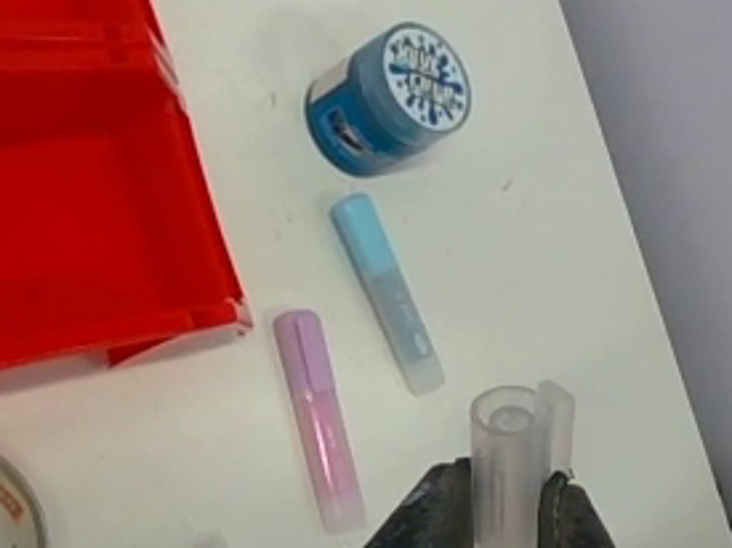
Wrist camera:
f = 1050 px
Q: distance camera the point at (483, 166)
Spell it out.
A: sixty-nine centimetres
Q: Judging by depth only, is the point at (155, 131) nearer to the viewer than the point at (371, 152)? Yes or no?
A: yes
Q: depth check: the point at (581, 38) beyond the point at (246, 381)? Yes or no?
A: yes
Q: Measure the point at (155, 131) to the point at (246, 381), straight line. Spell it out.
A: thirteen centimetres
